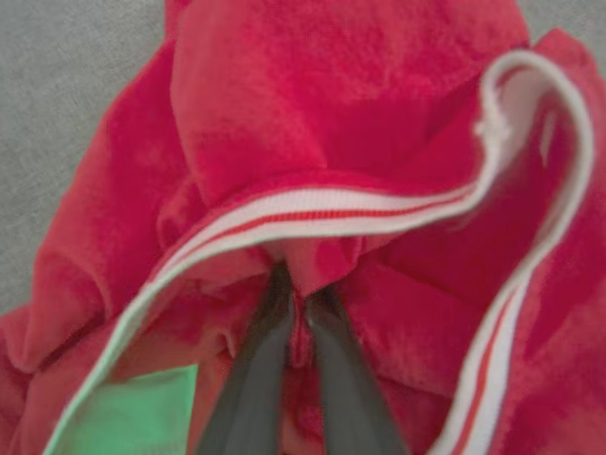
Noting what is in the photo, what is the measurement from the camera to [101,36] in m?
0.14

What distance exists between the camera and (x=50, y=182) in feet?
0.42

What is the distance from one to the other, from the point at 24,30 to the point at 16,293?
12.8cm

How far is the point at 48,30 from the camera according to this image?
144 mm

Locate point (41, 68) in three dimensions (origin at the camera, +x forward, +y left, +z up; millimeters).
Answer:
(139, 123, 74)

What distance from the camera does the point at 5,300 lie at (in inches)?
4.69

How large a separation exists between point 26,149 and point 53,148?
12 millimetres

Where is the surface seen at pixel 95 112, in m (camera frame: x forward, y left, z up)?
(0.135, 0.093, 0.051)

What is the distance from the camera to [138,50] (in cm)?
14.3

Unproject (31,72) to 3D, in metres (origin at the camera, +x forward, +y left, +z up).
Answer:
(0.138, 0.127, 0.072)

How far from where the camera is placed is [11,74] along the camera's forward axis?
137 millimetres

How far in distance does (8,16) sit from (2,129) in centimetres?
6.6

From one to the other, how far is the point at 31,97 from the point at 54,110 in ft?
0.05

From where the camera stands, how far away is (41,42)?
0.466 feet

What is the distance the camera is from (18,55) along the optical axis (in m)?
0.14

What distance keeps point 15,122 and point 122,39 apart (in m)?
0.06

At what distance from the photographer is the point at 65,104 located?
13.5 cm
